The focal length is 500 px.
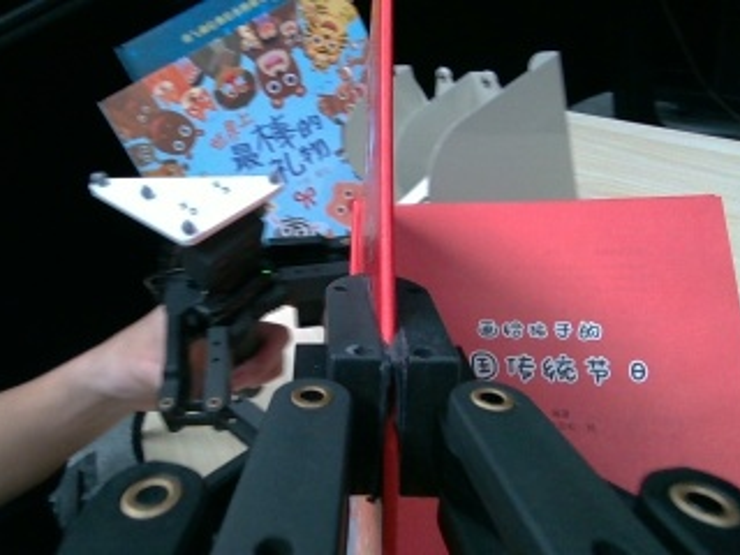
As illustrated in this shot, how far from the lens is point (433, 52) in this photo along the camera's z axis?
1.184 metres

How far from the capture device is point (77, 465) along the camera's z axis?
1.396 feet

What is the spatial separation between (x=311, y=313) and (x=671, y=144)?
0.416 meters

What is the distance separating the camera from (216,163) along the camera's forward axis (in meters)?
0.499

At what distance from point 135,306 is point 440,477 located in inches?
43.80

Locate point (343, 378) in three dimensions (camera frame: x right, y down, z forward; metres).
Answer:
(-0.004, 0.016, 0.078)

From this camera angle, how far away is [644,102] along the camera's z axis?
1486 millimetres

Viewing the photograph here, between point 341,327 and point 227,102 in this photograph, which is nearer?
point 341,327

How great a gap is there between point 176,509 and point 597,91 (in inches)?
66.31

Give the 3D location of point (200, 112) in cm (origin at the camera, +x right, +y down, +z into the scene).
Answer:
(-16.9, -16.5, 48.5)

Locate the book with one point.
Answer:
[574,336]

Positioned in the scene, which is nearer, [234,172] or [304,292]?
[304,292]

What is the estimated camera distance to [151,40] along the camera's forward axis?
46.1 centimetres

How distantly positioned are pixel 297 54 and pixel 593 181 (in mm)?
317

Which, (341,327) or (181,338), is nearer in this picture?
(341,327)

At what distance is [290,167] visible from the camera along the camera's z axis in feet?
1.696

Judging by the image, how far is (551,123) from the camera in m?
0.383

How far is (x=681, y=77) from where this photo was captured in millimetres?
1592
